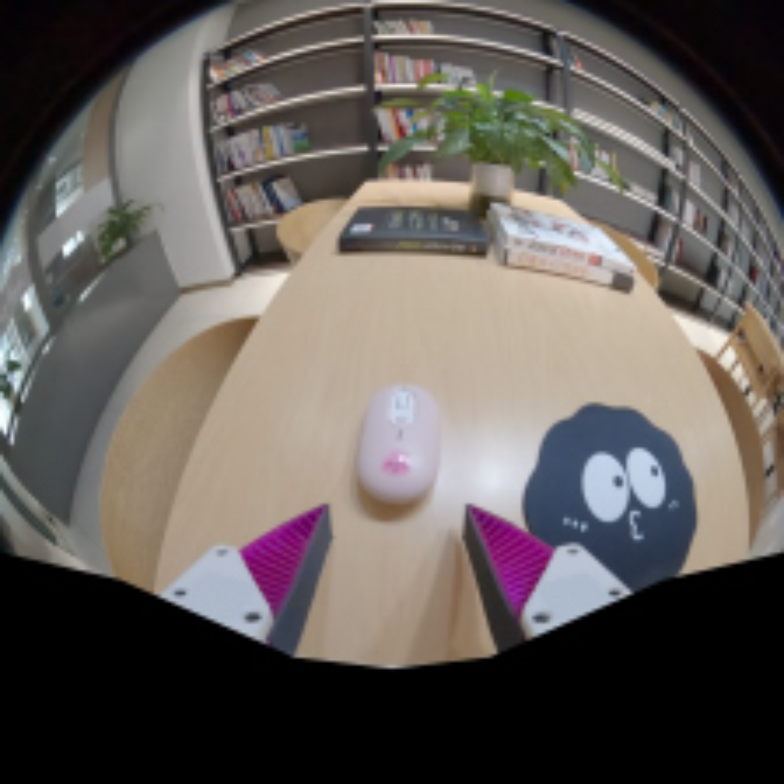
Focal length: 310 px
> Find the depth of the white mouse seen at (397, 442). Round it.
21cm.
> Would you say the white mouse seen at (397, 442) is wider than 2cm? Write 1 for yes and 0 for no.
1
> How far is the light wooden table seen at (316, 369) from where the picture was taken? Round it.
31cm.
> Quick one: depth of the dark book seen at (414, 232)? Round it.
46cm.
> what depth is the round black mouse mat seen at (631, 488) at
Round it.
20cm.
